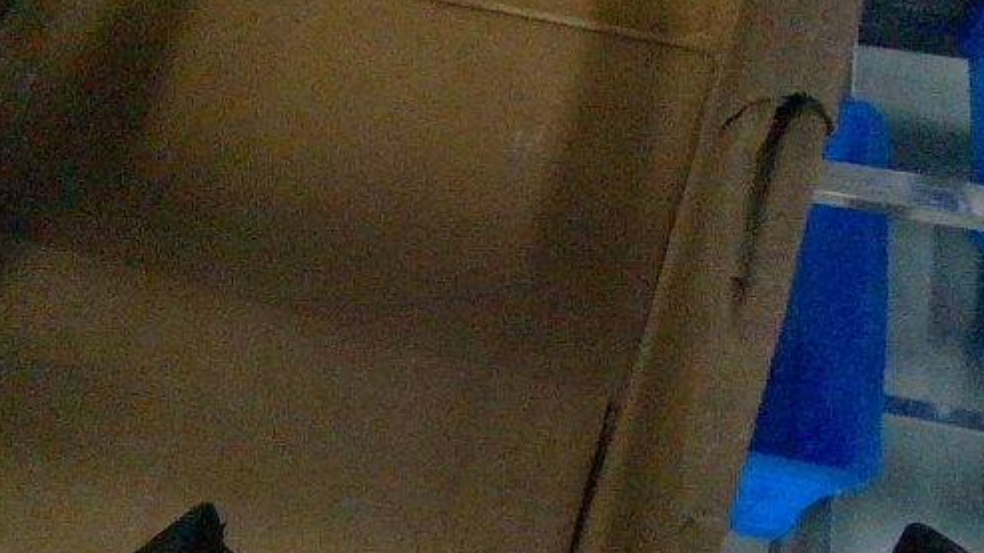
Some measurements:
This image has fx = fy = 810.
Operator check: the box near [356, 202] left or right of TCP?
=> left
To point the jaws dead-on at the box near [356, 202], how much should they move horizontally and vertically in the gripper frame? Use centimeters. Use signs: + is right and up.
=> (-6.0, -3.1)
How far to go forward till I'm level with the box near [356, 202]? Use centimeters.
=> 21.5
